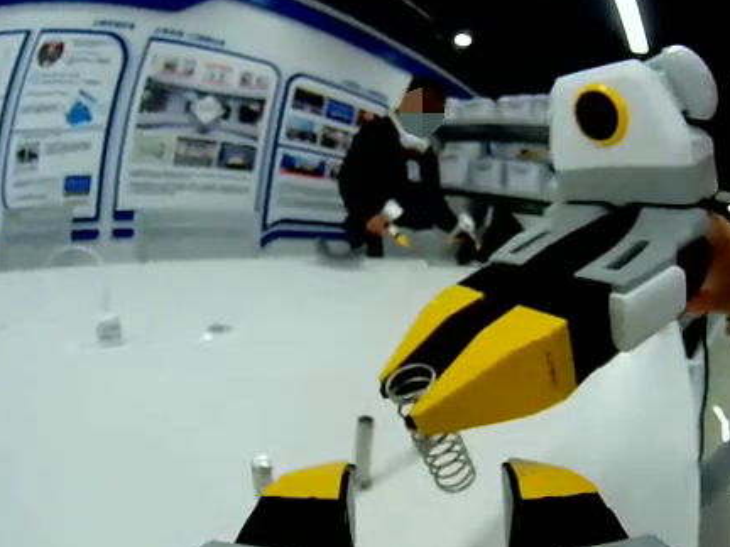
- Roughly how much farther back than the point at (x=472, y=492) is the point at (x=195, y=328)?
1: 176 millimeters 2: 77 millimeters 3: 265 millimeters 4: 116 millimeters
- 3
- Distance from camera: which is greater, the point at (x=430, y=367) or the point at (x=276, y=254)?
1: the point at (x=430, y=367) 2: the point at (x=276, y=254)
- 2
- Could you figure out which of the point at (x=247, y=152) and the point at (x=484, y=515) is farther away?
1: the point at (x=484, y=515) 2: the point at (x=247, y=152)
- 2
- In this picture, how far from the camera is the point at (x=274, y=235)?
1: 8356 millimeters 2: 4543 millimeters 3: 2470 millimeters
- 3
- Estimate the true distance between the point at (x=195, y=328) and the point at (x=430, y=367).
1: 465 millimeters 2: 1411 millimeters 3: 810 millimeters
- 1
